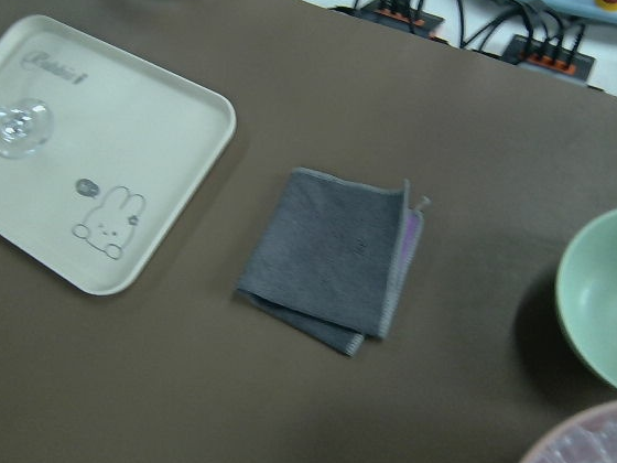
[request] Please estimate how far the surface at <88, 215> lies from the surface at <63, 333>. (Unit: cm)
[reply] ~11.1 cm
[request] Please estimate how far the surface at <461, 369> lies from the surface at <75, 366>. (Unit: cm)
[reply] ~31.8 cm
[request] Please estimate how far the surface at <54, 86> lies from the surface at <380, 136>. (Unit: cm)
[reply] ~35.3 cm
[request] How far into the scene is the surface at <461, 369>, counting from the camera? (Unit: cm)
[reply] ~38.5 cm
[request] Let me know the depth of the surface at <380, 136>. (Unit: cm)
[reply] ~46.5 cm
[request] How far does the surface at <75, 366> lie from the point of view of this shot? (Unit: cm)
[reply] ~43.5 cm
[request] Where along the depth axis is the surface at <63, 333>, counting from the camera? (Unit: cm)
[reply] ~44.7 cm
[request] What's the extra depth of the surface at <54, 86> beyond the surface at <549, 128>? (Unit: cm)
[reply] ~10.5 cm
